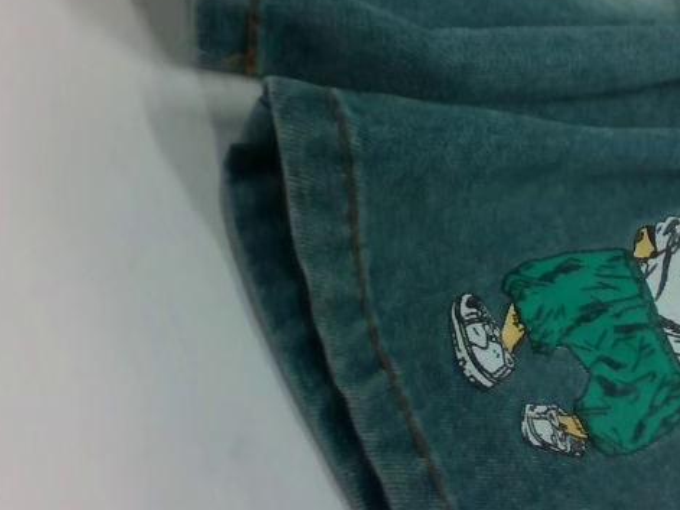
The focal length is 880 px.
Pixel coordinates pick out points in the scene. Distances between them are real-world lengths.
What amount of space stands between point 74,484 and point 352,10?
12.8 cm

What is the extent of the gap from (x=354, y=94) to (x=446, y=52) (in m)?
0.038

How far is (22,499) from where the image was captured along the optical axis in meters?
0.156

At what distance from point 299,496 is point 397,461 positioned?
2.4 cm

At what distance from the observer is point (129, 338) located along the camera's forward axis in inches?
6.98

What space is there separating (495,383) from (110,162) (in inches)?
4.16

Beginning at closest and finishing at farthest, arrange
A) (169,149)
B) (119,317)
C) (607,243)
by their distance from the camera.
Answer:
(119,317) → (169,149) → (607,243)

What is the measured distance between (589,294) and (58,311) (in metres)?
0.149

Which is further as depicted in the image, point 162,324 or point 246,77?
point 246,77

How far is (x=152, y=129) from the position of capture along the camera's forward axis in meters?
0.200

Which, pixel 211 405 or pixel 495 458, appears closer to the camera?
pixel 211 405

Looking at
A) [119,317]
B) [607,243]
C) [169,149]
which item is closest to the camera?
[119,317]

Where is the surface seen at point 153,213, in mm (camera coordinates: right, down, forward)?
(-40, -9, 192)

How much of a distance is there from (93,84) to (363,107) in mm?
60

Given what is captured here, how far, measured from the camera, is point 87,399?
0.168 meters

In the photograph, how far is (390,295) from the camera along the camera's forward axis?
209 mm

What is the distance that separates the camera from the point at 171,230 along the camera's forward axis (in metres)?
0.192

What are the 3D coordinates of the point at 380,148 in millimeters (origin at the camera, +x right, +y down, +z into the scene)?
(10, -25, 208)

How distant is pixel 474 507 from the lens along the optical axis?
0.651 ft

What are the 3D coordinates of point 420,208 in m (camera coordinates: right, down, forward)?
(0.020, -0.012, 0.219)

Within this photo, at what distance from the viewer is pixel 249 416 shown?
183 mm

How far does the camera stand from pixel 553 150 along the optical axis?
238 mm
